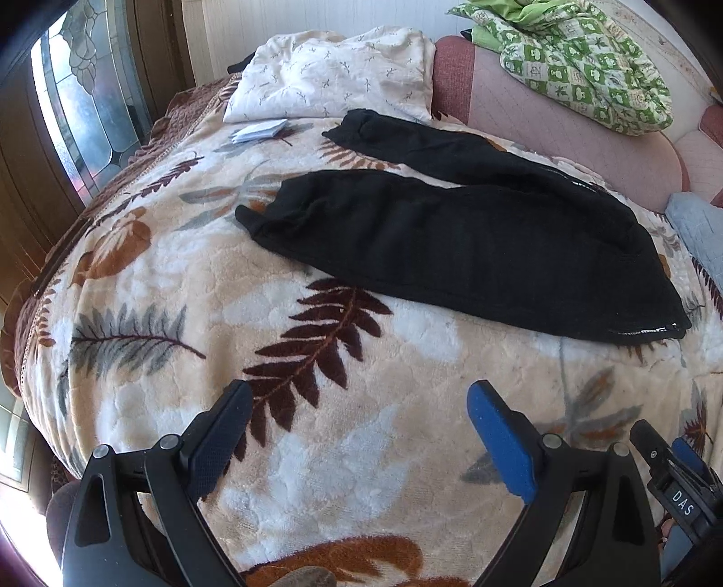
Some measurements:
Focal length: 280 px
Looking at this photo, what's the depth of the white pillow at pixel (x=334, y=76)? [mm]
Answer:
approx. 366 millimeters
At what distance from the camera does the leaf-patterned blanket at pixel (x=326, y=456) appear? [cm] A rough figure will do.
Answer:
approx. 14 centimeters
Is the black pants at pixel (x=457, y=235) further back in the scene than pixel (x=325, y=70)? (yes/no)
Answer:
no
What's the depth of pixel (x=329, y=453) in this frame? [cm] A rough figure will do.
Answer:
approx. 14 centimeters
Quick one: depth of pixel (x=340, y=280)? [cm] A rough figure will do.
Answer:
approx. 20 centimeters
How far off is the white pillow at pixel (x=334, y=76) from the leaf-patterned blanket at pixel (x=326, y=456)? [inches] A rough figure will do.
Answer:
approx. 21 inches
